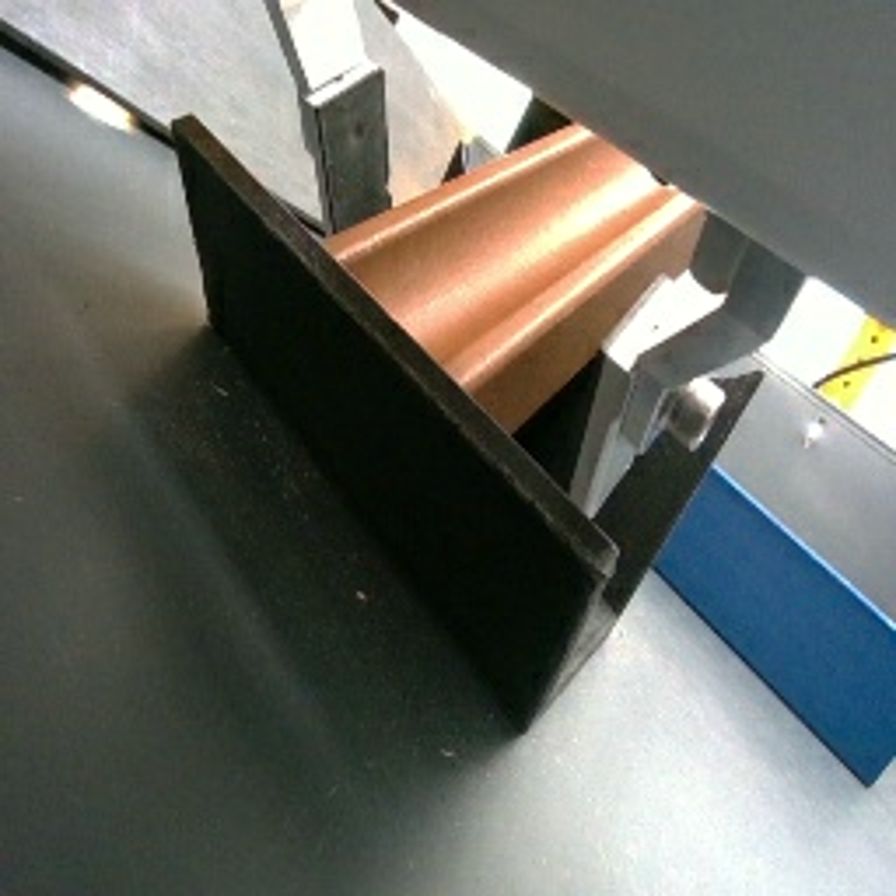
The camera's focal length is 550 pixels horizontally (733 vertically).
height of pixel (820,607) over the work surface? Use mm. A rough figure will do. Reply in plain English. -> Relative to the work surface, the height of pixel (820,607) is 37 millimeters.
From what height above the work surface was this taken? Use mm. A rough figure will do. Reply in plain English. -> The lens's height over the work surface is 53 millimeters.
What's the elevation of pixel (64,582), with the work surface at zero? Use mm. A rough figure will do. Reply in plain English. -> Relative to the work surface, the height of pixel (64,582) is 0 millimeters.
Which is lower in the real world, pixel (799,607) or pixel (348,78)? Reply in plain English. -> Of pixel (799,607) and pixel (348,78), pixel (799,607) is lower.
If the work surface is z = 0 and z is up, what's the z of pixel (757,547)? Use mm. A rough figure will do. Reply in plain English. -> Measured up from the work surface, pixel (757,547) is at 37 millimeters.
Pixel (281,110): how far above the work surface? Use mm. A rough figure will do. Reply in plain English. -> Measured up from the work surface, pixel (281,110) is at 43 millimeters.
